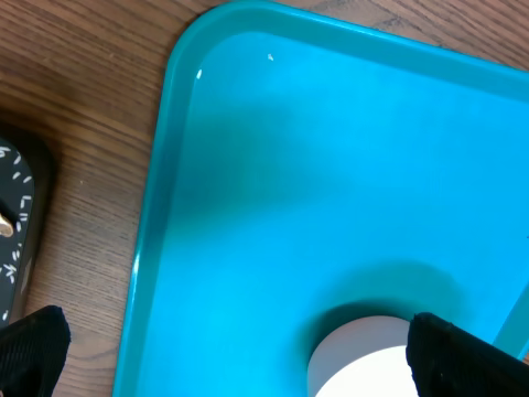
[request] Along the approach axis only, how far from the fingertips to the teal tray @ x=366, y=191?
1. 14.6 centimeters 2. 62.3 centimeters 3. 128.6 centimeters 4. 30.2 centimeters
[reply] 1
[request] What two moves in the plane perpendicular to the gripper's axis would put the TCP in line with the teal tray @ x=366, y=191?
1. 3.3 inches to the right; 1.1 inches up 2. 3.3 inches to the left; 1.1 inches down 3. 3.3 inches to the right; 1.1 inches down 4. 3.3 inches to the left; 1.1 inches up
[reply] 3
